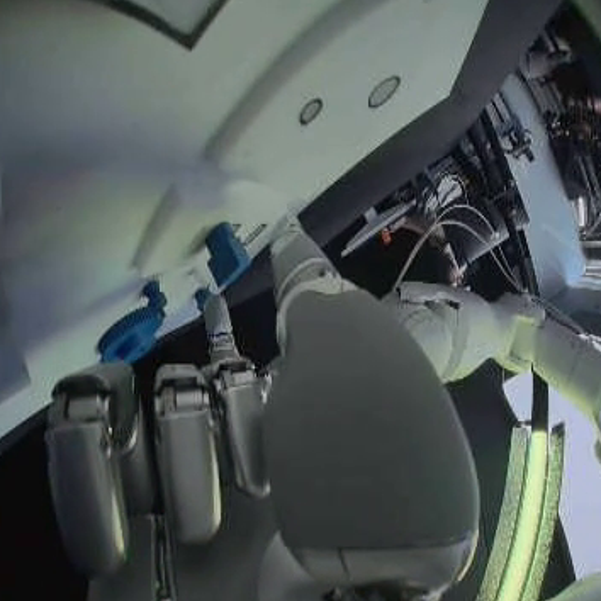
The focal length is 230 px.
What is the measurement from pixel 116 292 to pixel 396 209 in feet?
5.088

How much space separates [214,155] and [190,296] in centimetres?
17.0

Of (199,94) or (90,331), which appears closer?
(199,94)

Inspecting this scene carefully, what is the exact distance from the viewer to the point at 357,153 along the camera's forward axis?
17.6cm

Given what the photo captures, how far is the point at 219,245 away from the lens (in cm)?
12.5

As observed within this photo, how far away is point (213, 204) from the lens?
0.364 feet

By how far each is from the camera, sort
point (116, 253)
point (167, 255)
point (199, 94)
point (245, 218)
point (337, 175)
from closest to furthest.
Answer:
point (199, 94) < point (116, 253) < point (167, 255) < point (245, 218) < point (337, 175)

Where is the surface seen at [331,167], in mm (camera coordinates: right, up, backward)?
(25, 84, -171)

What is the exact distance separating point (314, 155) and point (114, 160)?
0.362 ft

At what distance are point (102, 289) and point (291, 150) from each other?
11.9 cm

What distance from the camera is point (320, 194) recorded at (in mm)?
219

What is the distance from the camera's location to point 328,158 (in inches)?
5.98

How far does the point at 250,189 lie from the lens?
128 millimetres

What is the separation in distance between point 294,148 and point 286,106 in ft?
0.109

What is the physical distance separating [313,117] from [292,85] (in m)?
0.027

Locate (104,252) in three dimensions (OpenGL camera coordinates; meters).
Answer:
(-0.088, 0.021, -0.080)

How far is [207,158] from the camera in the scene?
0.286 feet

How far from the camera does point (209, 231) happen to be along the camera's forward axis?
12.9cm

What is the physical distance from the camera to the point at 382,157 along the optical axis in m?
0.244

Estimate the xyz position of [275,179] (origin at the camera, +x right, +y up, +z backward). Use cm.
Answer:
(-1.4, 5.8, -13.0)

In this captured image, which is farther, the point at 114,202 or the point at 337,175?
the point at 337,175

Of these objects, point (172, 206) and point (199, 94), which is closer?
point (199, 94)

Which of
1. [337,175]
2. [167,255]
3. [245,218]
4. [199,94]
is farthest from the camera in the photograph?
[337,175]
